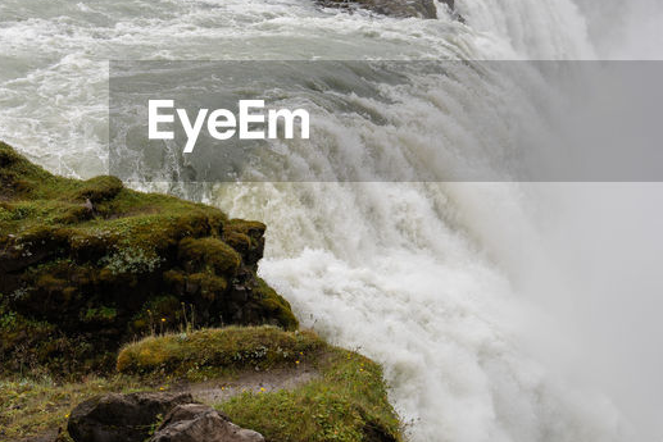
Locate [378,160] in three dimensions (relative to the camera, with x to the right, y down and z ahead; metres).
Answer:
(1.11, -1.43, 19.65)

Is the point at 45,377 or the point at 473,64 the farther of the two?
the point at 473,64

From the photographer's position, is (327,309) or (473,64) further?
(473,64)

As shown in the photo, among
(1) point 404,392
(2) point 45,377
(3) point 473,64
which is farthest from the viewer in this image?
(3) point 473,64

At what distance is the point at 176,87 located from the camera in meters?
22.4

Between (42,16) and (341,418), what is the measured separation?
26439 millimetres

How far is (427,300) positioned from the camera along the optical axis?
16213mm

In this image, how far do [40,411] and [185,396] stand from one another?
174 cm

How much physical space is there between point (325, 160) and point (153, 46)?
11.3 metres

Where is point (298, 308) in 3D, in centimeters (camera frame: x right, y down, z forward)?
(-56, 146, 1501)

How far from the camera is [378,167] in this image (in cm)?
1959

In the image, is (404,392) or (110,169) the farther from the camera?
(110,169)

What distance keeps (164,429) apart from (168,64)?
18482mm

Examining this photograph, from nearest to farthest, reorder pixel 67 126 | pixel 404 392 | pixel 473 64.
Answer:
1. pixel 404 392
2. pixel 67 126
3. pixel 473 64

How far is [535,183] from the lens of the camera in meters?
26.1

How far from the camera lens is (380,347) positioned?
1442 cm

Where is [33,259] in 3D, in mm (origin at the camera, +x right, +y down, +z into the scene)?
(-4152, 500, 12183)

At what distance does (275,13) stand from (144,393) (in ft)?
85.0

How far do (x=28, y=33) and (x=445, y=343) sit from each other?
19592mm

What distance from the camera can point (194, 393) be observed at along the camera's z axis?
10.0 meters

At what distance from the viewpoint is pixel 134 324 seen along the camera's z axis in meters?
12.2

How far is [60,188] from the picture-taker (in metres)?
14.4

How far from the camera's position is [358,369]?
1081 centimetres
